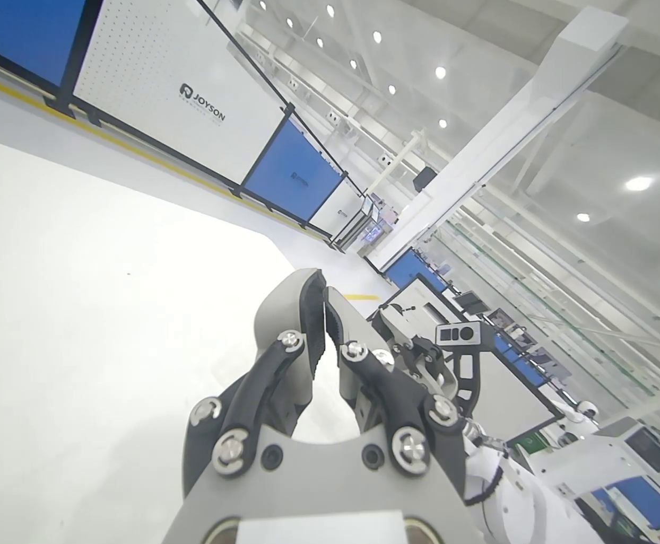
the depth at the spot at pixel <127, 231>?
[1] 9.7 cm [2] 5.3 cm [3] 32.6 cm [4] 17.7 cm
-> [3]
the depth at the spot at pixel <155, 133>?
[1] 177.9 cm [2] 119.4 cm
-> [1]
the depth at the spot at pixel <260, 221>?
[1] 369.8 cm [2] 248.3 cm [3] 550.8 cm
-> [2]
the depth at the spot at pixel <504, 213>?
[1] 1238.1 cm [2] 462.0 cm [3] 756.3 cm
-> [2]
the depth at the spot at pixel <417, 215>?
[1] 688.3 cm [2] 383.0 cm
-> [2]
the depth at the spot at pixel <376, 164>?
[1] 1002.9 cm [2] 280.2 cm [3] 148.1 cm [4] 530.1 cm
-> [4]
